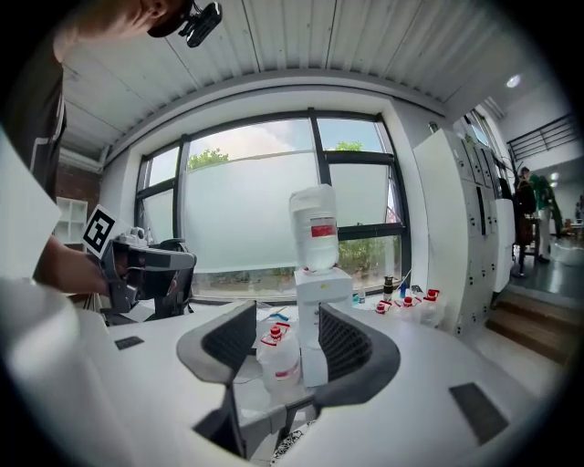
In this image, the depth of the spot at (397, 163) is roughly 4.0ft.
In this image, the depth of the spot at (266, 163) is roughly 4.5ft.
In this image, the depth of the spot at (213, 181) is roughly 4.6ft.
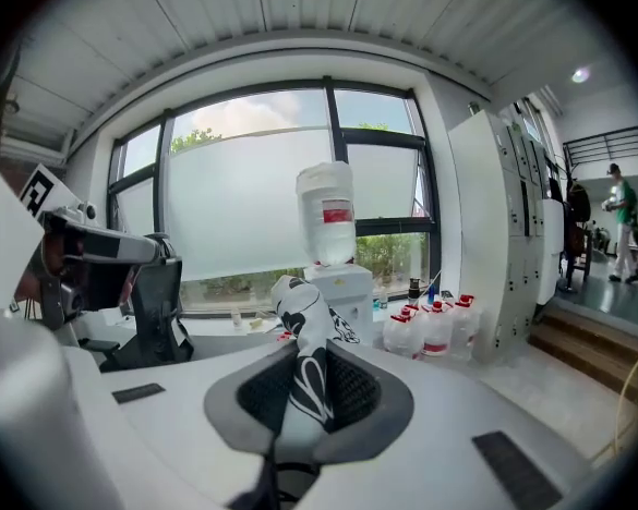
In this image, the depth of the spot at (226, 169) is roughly 4.1ft.
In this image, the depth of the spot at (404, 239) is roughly 5.0ft.
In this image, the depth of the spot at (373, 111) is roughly 4.4ft.
